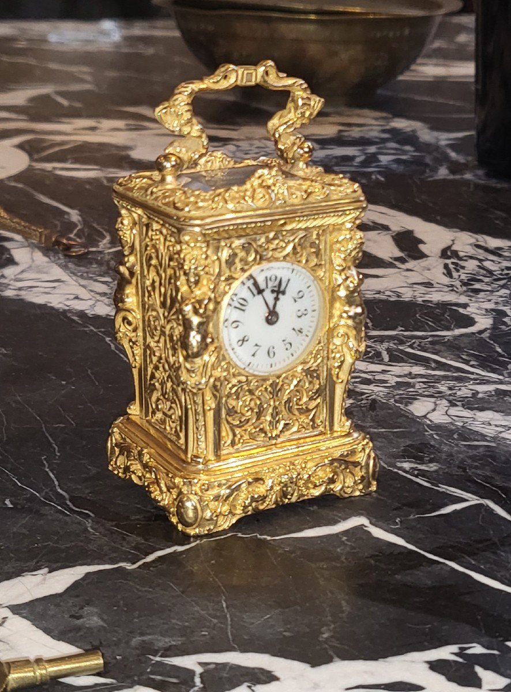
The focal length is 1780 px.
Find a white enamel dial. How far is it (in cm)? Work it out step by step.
Pixel: (271, 317)
Edges: (244, 369), (300, 266)
Span in the image = √((300 - 244)² + (369 - 266)²) = 117 px
Real span ≈ 2.7 cm
Depth = focal length · real span / span in the image = 1780 · 2.7 / 117 = 41.1 cm
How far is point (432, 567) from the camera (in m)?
0.402
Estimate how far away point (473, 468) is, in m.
0.447
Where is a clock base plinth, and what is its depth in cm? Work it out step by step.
Pixel: (241, 475)
Edges: (116, 473), (376, 473)
Span in the image = 376 - 116 = 260 px
Real span ≈ 6.2 cm
Depth = focal length · real span / span in the image = 1780 · 6.2 / 260 = 42.4 cm
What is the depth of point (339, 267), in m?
0.414
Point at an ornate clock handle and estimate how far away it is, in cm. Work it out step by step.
Pixel: (222, 82)
Edges: (165, 127), (322, 100)
Span in the image = √((322 - 165)² + (127 - 100)²) = 159 px
Real span ≈ 3.6 cm
Depth = focal length · real span / span in the image = 1780 · 3.6 / 159 = 40.3 cm
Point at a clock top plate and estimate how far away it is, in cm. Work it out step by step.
Pixel: (239, 191)
Edges: (114, 191), (361, 191)
Span in the image = 361 - 114 = 247 px
Real span ≈ 5.6 cm
Depth = focal length · real span / span in the image = 1780 · 5.6 / 247 = 40.4 cm
